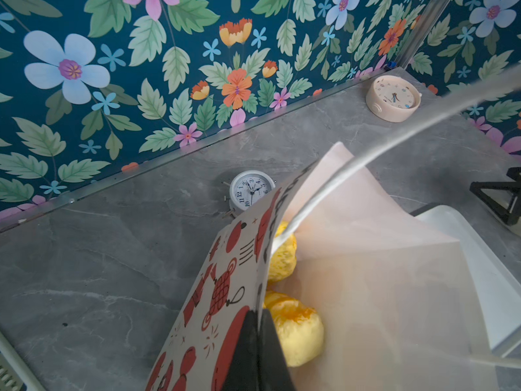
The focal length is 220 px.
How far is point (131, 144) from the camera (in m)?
0.413
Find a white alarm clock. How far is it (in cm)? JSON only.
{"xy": [251, 185], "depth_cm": 39.1}
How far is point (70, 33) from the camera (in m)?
0.263
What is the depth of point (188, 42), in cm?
34.1
